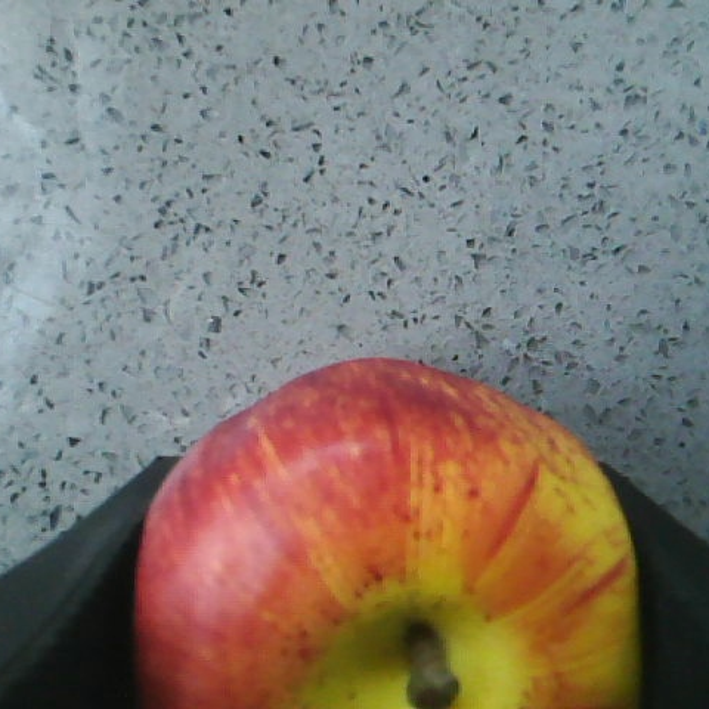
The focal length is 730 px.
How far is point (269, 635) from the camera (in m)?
0.075
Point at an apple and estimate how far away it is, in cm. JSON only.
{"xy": [389, 538], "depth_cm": 7.6}
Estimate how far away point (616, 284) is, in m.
0.163
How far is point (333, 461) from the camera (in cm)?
7.8
